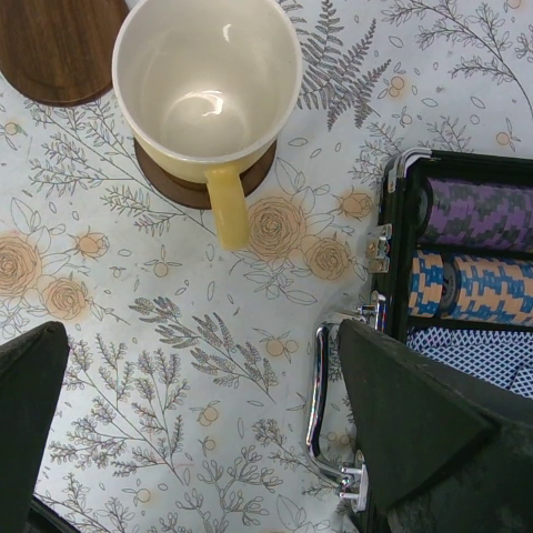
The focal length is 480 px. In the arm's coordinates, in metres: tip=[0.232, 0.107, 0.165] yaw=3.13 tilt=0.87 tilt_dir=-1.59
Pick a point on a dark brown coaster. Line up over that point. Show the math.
Dark brown coaster: at (53, 36)
Spot straight below the gripper: (202, 300)
Offset right in the image ≈ -0.094 m
Offset up in the image ≈ 0.168 m
Image right, in the arm's axes = (cos(yaw), sin(yaw)) = (cos(3.13), sin(3.13)) = (-1.000, 0.012)
Image up, in the arm's axes = (-sin(yaw), cos(yaw)) = (-0.012, -1.000)
Move = offset right × image right + offset up × image up = -0.094 × (-1.000, 0.012) + 0.168 × (-0.012, -1.000) = (0.092, -0.169) m
Goal = tip + move = (0.232, 0.107) + (0.092, -0.169) = (0.324, -0.062) m
Distance to move = √(0.092² + (-0.169)²) = 0.192 m
Lined up before moving (within 0.02 m)? 0.192 ≥ 0.02, so no
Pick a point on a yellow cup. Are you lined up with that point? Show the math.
Yellow cup: at (208, 52)
Spot straight below the gripper: (202, 300)
Offset right in the image ≈ 0.003 m
Offset up in the image ≈ 0.133 m
Image right, in the arm's axes = (cos(yaw), sin(yaw)) = (cos(3.13), sin(3.13)) = (-1.000, 0.012)
Image up, in the arm's axes = (-sin(yaw), cos(yaw)) = (-0.012, -1.000)
Move = offset right × image right + offset up × image up = 0.003 × (-1.000, 0.012) + 0.133 × (-0.012, -1.000) = (-0.005, -0.133) m
Goal = tip + move = (0.232, 0.107) + (-0.005, -0.133) = (0.227, -0.026) m
Distance to move = √((-0.005)² + (-0.133)²) = 0.133 m
Lined up (within 0.02 m)? 0.133 ≥ 0.02, so no
